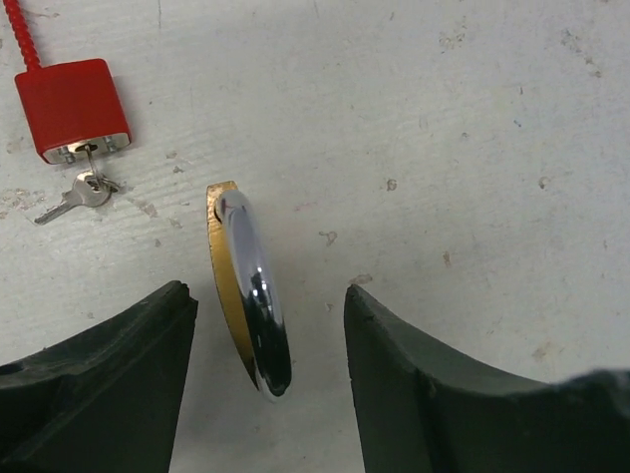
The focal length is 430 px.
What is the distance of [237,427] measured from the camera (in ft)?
0.590

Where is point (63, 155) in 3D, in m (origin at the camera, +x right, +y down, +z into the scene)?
(-0.093, -0.030, 0.152)

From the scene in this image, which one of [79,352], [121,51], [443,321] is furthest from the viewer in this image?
[443,321]

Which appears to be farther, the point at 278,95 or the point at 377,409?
the point at 278,95

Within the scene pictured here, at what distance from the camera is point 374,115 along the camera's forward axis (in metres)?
0.198

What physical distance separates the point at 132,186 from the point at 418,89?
135mm

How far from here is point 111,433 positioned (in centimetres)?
8.1

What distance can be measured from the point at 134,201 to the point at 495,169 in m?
0.166

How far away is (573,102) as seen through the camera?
0.223m

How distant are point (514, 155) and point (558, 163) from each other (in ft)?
0.079

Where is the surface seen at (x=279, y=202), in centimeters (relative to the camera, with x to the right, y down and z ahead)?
(-1.6, -1.5, 18.7)

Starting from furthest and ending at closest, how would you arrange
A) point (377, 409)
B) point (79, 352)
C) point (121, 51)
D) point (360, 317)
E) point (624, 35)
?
point (624, 35), point (121, 51), point (360, 317), point (377, 409), point (79, 352)

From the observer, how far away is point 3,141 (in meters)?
0.162

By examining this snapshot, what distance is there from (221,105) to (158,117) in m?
0.027

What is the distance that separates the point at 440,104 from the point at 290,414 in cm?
15.6

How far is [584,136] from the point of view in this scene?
0.223 m

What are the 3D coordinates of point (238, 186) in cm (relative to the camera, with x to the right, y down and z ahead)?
(-3.3, -2.1, 18.3)

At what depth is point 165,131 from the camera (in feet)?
0.580

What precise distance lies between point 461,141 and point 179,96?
5.09 inches

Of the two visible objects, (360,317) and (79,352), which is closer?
(79,352)

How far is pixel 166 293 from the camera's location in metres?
0.124

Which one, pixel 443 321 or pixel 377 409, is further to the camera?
pixel 443 321

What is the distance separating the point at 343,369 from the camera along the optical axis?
0.192 m
